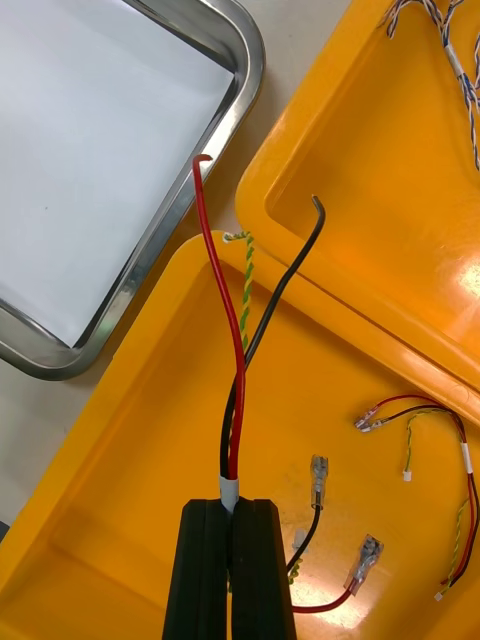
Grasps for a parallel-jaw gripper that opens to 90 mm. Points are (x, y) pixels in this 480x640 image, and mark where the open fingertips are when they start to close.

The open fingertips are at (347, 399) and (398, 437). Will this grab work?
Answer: Yes

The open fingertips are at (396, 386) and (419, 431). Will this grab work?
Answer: Yes

